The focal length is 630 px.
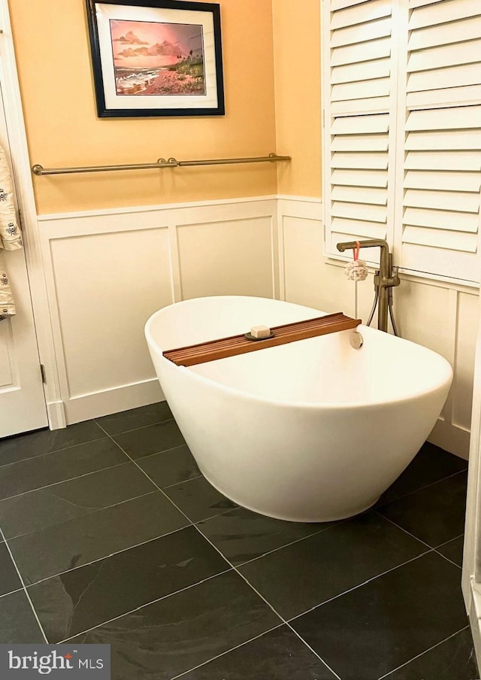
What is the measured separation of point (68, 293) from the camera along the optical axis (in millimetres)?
3066

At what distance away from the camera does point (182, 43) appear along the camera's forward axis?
10.1ft

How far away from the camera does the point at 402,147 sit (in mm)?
2596

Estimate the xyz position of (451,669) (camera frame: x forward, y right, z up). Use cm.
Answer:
(162, 54, -84)

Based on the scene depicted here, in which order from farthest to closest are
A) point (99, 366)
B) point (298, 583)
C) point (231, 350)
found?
1. point (99, 366)
2. point (231, 350)
3. point (298, 583)

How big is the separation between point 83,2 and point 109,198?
0.86 metres

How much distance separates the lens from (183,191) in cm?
328

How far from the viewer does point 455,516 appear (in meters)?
2.27

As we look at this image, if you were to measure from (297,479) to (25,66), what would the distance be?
82.6 inches

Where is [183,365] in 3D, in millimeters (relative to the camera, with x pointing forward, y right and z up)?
(2375, -213, -94)

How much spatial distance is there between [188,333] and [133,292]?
37 centimetres

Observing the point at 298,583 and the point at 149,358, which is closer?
the point at 298,583

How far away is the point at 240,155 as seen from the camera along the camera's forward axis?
3.41 m

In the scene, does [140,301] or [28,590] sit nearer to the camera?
[28,590]

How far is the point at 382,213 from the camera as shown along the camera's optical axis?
278cm

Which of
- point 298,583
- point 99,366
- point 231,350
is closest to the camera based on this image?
point 298,583

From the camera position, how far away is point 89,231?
3.05 meters

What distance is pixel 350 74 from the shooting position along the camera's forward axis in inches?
110

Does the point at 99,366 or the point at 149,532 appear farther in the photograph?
the point at 99,366

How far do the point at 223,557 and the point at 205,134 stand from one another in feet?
7.03

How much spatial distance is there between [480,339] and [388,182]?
51.6 inches

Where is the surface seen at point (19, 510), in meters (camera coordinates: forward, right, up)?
(2.45, -0.85, -0.66)

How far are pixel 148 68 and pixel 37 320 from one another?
4.30 feet
